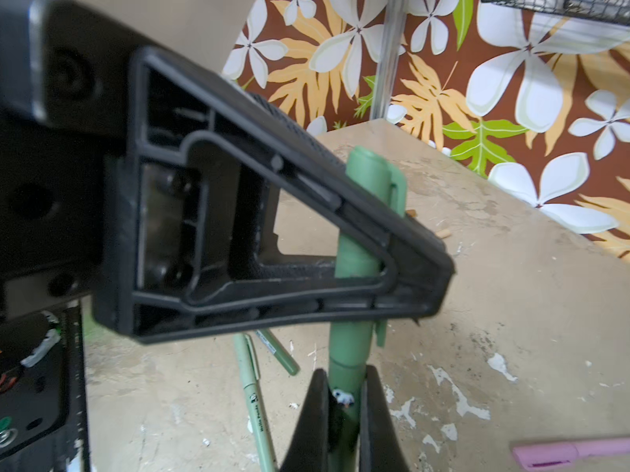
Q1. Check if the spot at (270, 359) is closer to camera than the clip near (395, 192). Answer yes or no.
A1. no

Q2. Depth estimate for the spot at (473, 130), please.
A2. 0.574 m

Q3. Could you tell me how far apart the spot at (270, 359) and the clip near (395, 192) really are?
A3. 0.277 m

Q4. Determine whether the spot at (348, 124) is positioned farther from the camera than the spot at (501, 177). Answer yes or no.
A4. yes

